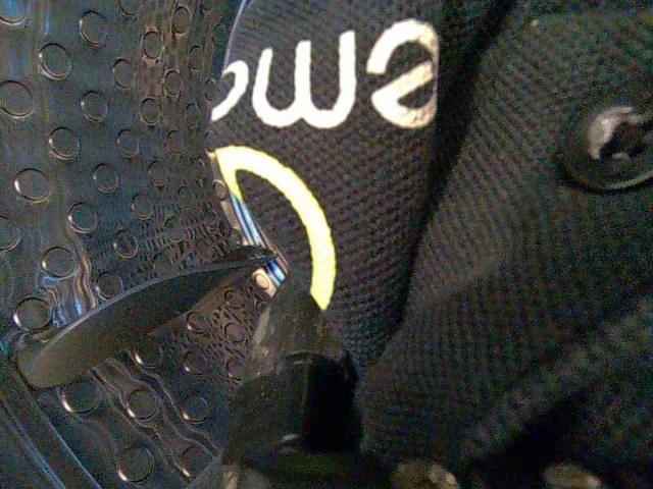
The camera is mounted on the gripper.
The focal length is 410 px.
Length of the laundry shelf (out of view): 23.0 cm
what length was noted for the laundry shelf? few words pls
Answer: 23.0 cm
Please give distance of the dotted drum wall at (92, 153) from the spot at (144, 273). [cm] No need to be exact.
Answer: approx. 10 centimeters
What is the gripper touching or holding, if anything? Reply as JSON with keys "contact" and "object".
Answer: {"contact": "appears to be touching", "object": "dark fabric with a yellow marking"}
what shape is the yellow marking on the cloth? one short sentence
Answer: It's a curved arc.
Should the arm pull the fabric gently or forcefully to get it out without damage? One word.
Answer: Gently
